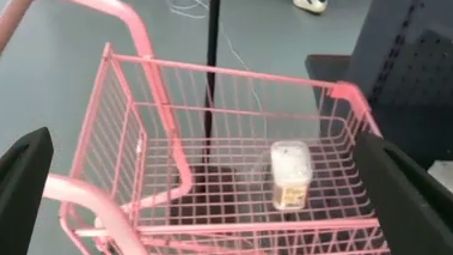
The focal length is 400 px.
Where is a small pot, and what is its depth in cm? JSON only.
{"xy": [289, 174], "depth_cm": 62.6}
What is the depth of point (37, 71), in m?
1.937
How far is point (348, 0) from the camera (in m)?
2.478
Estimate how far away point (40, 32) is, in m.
2.154
